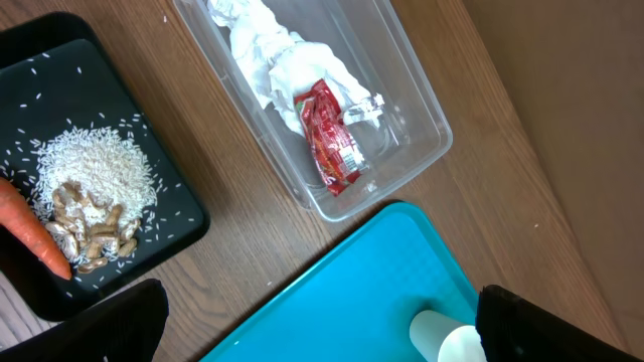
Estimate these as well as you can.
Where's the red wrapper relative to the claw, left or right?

right

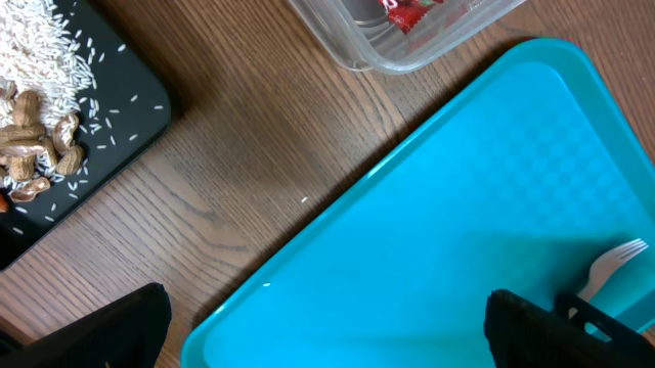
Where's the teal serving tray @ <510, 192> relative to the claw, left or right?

right

